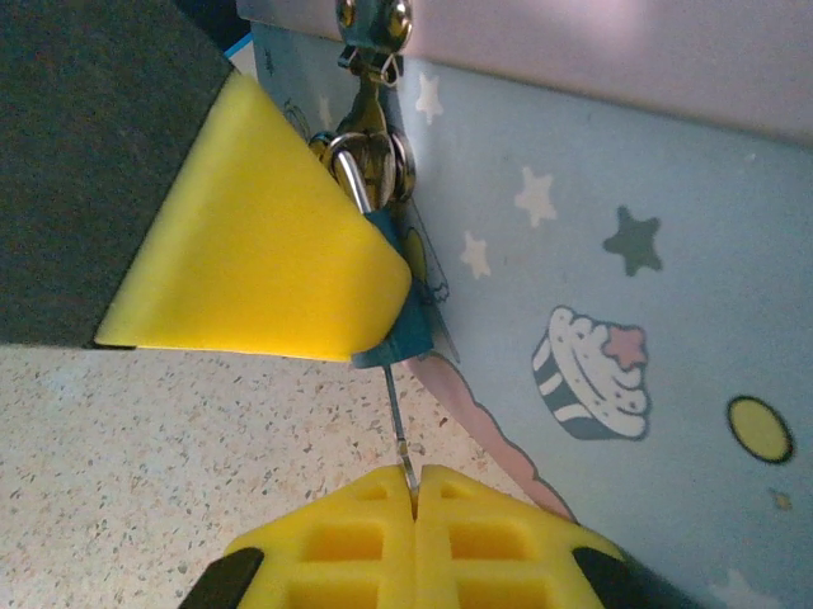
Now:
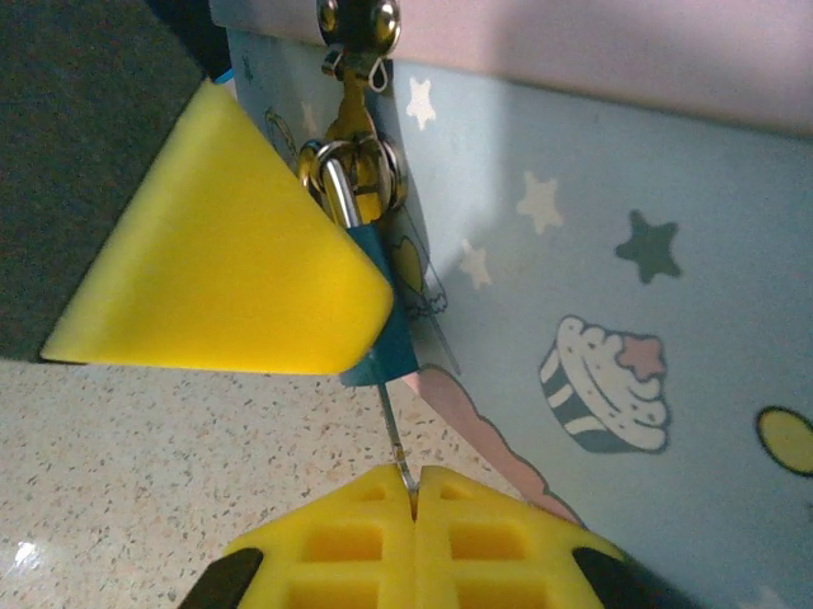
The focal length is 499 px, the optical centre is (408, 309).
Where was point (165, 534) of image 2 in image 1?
[167, 514]
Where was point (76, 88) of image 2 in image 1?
moved
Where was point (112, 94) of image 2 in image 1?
moved
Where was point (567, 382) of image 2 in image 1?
moved
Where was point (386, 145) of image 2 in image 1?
moved
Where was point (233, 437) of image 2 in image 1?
[226, 413]
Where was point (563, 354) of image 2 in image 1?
moved
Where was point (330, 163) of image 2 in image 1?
moved
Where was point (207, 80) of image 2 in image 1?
moved
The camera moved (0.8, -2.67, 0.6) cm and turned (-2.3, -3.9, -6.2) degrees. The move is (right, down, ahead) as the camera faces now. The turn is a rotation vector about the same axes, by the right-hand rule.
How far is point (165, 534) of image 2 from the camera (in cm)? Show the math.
Match in image 1: (167, 514)
Lens distortion: small
With the camera's turn undone = (167, 514) rotated by (2.3, 3.9, 6.2) degrees = (192, 461)
Parallax in y = 461 - 534 = -73 px
Pixels from centre = 461 - 309 = 152 px
Depth = (focal length · move down - pixels from centre · move ahead) / parallax = (499 · (-2.67) - 152 · 0.6) / (-73) = (-1332.33 - 91.2) / (-73) = -1423.53 / (-73) = 19.5 cm
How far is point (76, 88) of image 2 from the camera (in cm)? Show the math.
Match in image 1: it moved, so can't triangulate
Depth ≈ 5.1 cm
